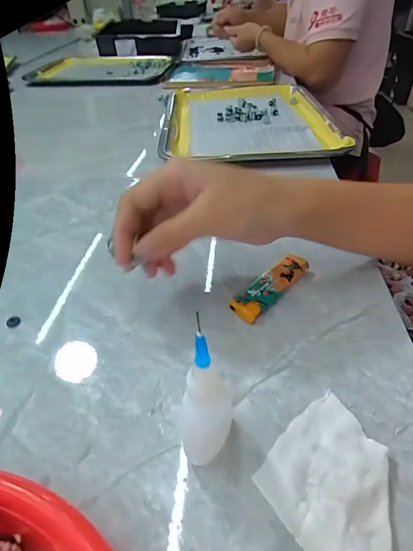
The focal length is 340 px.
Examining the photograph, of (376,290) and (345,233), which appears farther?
(376,290)

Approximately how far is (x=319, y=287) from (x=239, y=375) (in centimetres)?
10.6

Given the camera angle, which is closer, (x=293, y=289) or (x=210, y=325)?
(x=210, y=325)

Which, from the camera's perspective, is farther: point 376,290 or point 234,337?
point 376,290

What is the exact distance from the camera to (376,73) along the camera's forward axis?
34.12 inches

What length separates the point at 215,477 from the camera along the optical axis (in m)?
0.172

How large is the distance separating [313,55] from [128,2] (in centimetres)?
97.2

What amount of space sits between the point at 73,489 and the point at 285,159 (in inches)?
15.94

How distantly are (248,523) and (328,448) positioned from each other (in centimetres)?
5.4

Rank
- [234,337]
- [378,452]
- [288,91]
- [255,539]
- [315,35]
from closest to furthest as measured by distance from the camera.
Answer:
[255,539], [378,452], [234,337], [288,91], [315,35]

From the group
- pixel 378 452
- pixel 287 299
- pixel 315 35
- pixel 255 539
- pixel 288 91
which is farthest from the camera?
pixel 315 35

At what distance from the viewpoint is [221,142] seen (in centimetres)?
53.1

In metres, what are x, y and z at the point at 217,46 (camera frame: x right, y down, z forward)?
(0.034, -0.700, 1.042)

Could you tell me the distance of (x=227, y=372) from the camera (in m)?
0.216

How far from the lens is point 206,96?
2.244ft

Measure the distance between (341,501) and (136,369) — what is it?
13.3 centimetres

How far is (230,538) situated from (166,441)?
5.4cm

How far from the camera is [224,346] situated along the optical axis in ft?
0.762

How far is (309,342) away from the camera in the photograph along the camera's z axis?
0.233 meters

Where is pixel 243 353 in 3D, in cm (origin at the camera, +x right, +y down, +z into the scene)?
(2.5, 5.2, 22.8)

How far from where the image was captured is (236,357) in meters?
0.225

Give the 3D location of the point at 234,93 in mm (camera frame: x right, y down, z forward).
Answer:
(55, -362, 676)

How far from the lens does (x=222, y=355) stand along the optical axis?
8.91 inches
